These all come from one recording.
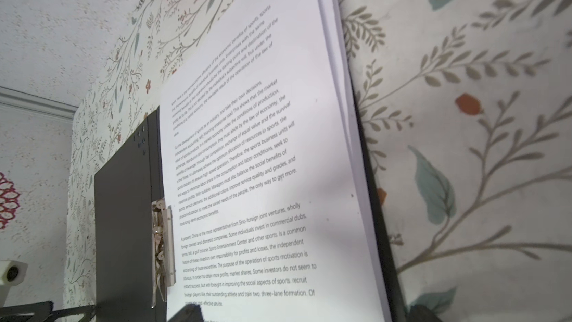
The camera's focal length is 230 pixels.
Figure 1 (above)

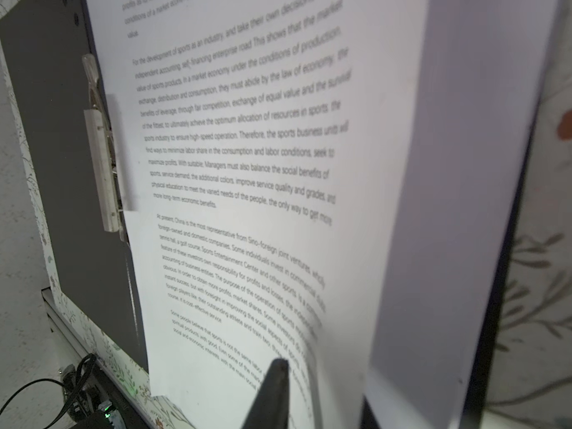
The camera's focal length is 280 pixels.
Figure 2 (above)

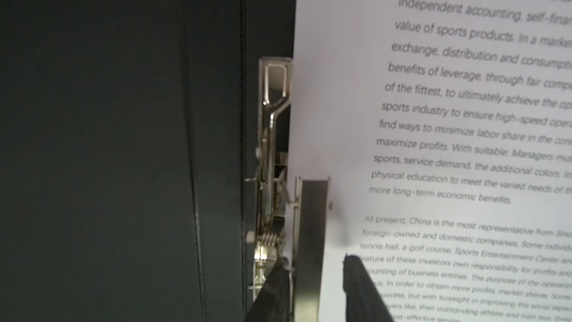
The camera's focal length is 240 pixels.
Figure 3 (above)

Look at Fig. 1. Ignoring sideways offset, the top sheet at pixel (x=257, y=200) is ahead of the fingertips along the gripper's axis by 7 cm.
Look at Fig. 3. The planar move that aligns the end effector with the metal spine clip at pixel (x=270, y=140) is 2 cm to the left and 4 cm up.
